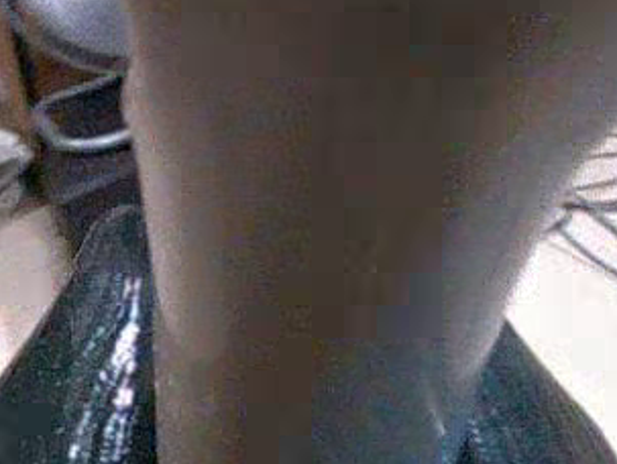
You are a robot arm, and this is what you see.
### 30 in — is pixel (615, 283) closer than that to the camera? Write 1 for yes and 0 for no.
0

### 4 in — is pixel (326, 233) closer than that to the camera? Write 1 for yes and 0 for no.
1

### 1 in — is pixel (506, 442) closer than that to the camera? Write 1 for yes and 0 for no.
0

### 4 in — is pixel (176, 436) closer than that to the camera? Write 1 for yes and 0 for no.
1

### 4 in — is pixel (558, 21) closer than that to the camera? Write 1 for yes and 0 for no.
1

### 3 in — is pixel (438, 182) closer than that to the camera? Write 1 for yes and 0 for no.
1

